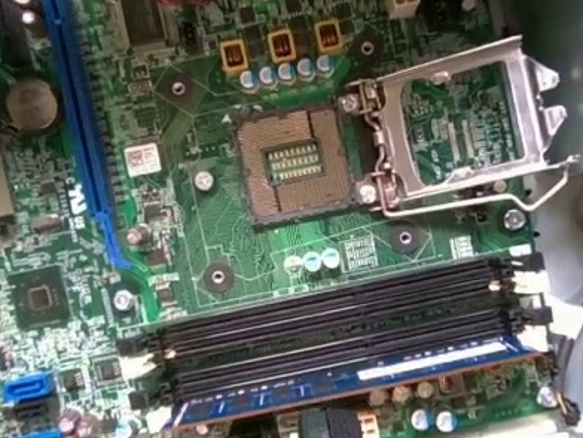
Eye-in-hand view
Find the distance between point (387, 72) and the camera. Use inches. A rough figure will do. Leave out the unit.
9

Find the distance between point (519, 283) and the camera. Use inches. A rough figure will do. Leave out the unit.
9

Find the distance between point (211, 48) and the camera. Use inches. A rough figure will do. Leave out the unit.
9

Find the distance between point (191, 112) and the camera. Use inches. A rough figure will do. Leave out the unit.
9

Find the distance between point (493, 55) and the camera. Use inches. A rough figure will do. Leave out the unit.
8

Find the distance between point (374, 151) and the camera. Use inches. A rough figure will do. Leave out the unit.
9

